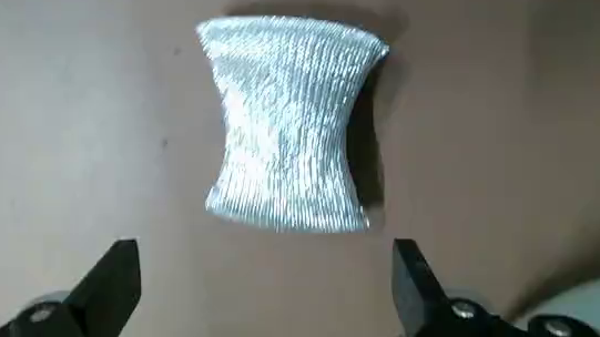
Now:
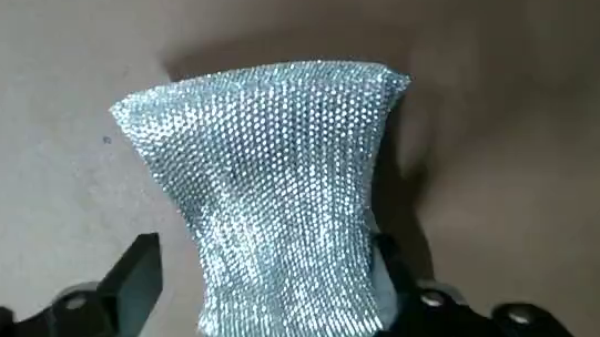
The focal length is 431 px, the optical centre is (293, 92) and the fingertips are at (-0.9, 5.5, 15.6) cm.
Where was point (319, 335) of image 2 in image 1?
[307, 221]
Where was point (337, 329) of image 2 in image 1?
[321, 219]
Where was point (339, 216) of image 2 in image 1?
[327, 126]
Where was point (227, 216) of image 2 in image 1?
[253, 110]
